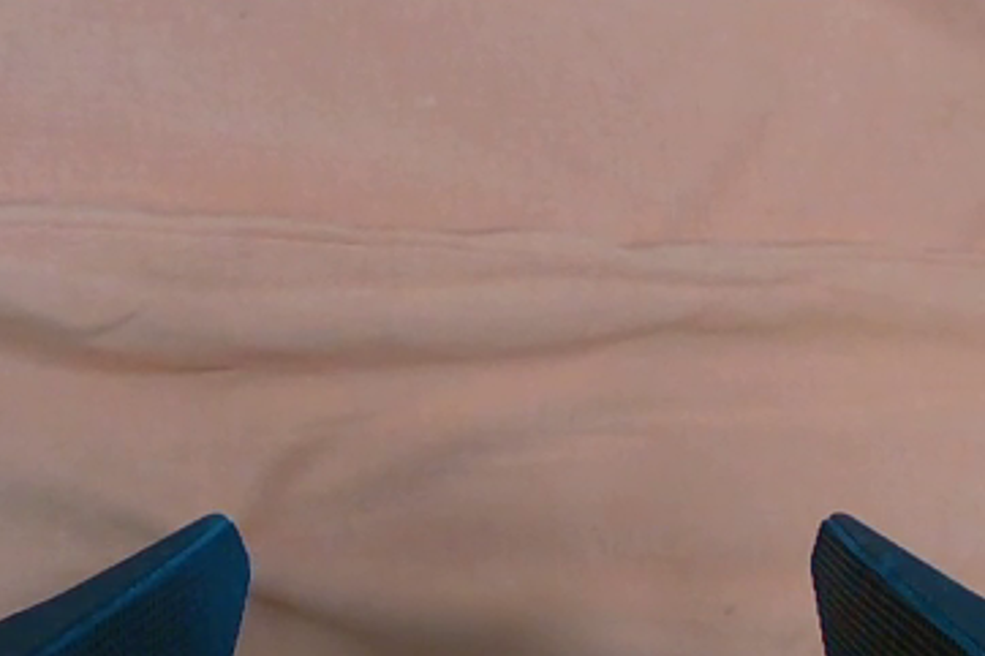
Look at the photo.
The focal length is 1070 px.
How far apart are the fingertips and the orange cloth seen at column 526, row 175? Approx. 91mm
